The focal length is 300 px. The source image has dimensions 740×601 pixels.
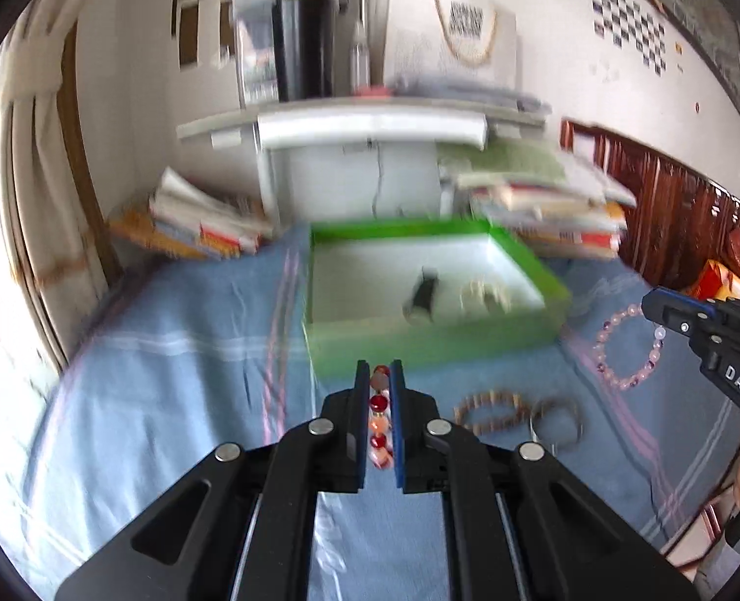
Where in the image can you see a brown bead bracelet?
(489, 407)

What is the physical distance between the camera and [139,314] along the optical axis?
36.8cm

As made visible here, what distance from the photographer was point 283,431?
247 millimetres

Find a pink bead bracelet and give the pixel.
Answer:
(627, 348)

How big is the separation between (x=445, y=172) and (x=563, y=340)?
26.7 centimetres

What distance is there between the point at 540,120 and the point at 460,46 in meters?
0.188

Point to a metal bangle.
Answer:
(555, 420)

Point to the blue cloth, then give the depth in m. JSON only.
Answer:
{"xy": [181, 397], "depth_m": 0.266}

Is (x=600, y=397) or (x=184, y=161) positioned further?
(x=184, y=161)

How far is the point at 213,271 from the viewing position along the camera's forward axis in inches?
17.55

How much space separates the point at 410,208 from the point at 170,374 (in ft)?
1.847

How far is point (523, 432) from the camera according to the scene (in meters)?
0.236

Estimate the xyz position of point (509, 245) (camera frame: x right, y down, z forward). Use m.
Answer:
(0.198, -0.078, 0.391)

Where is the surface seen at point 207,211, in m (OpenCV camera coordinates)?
(-0.262, -0.141, 0.419)

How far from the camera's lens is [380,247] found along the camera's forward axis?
1.402 feet

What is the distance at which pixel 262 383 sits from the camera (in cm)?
28.9

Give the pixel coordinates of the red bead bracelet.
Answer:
(379,422)

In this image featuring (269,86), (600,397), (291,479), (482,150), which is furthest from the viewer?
(482,150)

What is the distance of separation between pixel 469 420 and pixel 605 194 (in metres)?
0.402

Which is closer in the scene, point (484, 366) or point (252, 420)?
point (252, 420)

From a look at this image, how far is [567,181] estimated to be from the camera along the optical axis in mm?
333

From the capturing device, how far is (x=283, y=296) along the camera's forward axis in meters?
0.399
